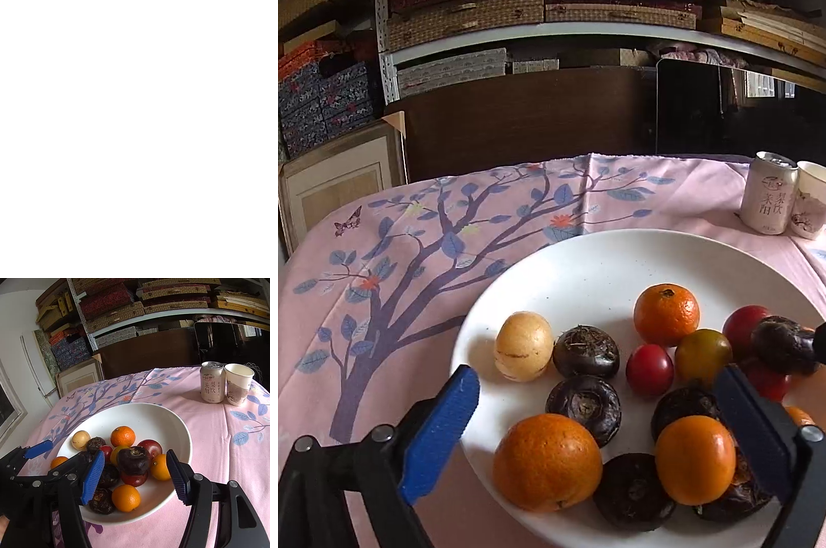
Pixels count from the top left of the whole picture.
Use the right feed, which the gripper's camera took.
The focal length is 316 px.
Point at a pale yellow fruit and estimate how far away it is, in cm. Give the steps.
Position in the image: (523, 347)
Edges: (494, 341), (552, 352)
Size in pixels = sqrt((552 - 494)**2 + (352 - 341)**2) = 59 px
Actual size ~ 3.4 cm
Depth = focal length * actual size / size in pixels = 316 * 3.4 / 59 = 18.2 cm
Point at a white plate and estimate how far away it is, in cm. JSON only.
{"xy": [601, 265], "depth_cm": 26.5}
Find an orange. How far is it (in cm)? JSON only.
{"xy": [548, 462], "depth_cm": 10.4}
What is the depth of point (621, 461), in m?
0.131
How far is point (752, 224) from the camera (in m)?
0.345
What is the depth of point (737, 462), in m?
0.124
